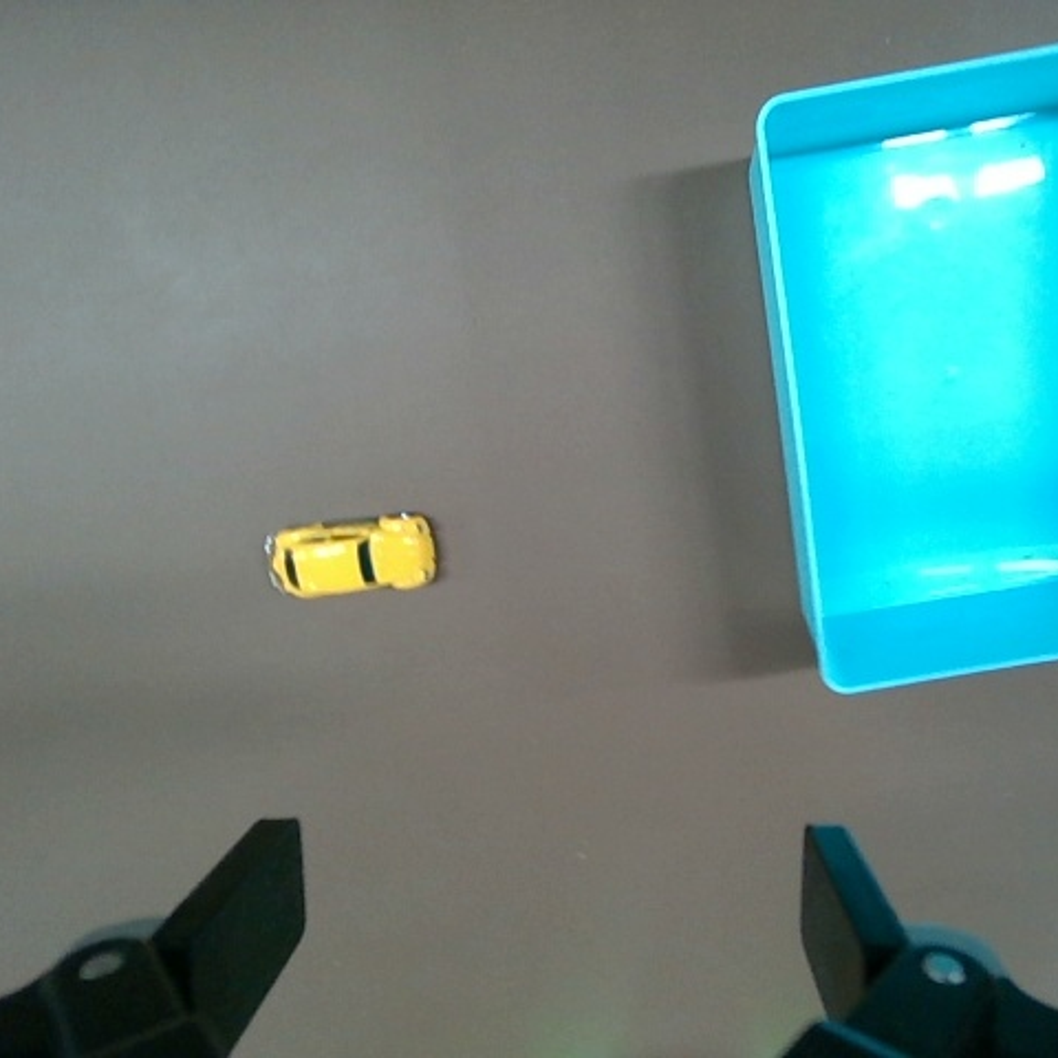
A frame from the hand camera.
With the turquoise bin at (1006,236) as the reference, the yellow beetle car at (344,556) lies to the left in the picture.
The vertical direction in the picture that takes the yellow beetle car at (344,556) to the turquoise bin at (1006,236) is up.
